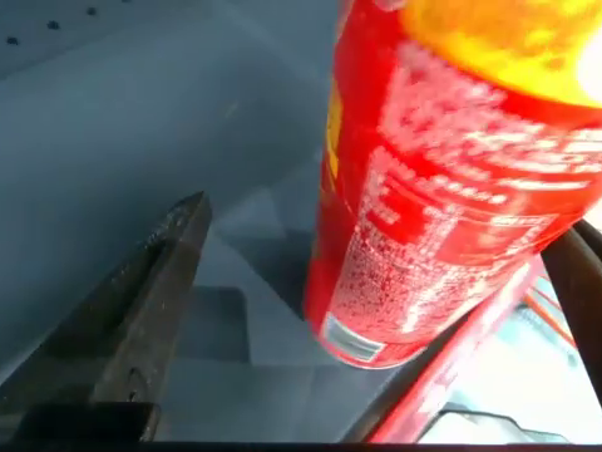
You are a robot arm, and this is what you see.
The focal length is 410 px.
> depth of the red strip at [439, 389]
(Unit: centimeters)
Measured from the camera, the red strip at [439, 389] is 18.9 centimeters away.
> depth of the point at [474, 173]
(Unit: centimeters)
Measured from the camera, the point at [474, 173] is 6.0 centimeters away.
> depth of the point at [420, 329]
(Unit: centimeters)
Measured from the camera, the point at [420, 329] is 11.0 centimeters away.
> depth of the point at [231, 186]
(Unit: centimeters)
Measured from the camera, the point at [231, 186] is 23.0 centimeters away.
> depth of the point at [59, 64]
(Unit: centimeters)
Measured from the camera, the point at [59, 64] is 25.6 centimeters away.
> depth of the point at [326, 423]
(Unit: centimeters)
Measured from the camera, the point at [326, 423] is 17.7 centimeters away.
